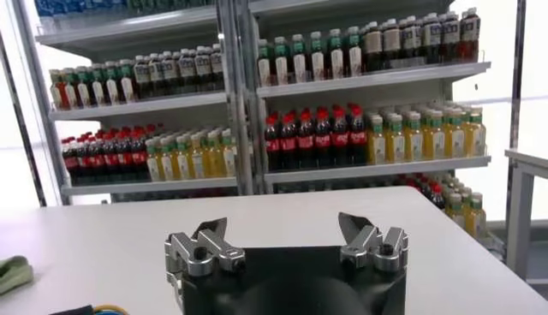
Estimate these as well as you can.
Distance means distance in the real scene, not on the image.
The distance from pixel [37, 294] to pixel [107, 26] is 120 cm.
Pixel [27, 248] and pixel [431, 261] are 74 cm apart.
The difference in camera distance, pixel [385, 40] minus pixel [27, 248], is 53 cm.
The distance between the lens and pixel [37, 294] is 41 cm.
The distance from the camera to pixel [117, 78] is 128 cm.
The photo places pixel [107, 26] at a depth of 123 cm.
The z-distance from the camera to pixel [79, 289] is 41 cm.
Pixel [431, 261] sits 39 cm from the camera.
